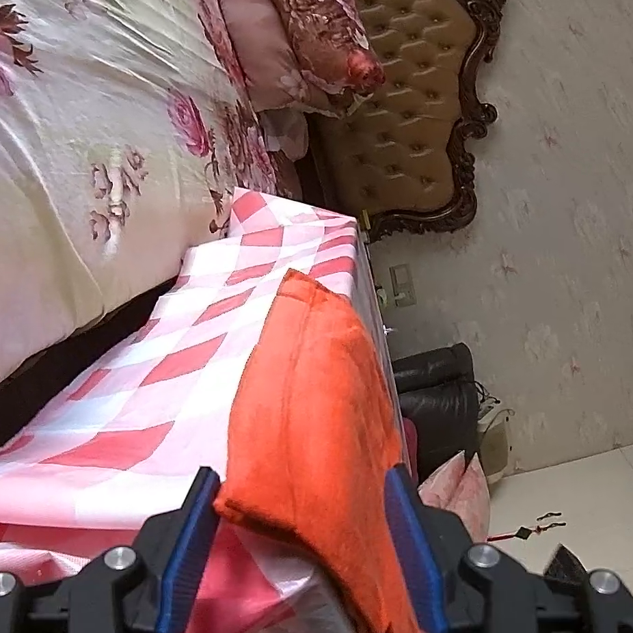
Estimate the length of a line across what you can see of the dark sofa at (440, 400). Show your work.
Physical size ~ 41.5 cm
Opposite edges: (428, 351), (454, 455)
Size in pixels = sqrt((454 - 428)**2 + (455 - 351)**2) = 107 px
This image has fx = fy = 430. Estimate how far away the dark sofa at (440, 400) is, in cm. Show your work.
Depth = focal length * physical size / size in pixels = 430 * 41.5 / 107 = 166.8 cm
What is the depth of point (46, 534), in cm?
12.8
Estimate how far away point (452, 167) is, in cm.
141.7
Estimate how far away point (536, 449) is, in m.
1.955
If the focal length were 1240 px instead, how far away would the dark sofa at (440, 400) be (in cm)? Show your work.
Depth = focal length * physical size / size in pixels = 1240 * 41.5 / 107 = 480.9 cm
